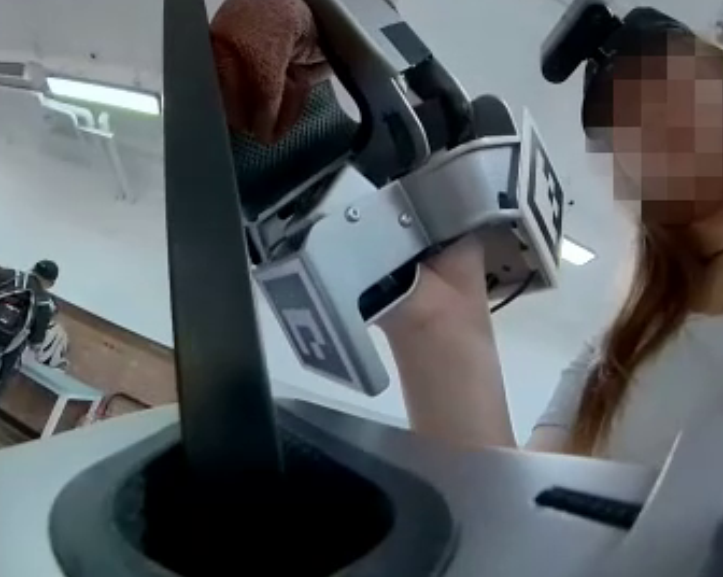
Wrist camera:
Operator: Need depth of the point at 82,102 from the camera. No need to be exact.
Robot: Around 187 centimeters
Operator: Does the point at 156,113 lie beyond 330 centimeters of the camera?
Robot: No
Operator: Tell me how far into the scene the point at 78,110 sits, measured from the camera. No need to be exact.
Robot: Around 188 centimeters
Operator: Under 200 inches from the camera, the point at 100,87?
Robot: Yes
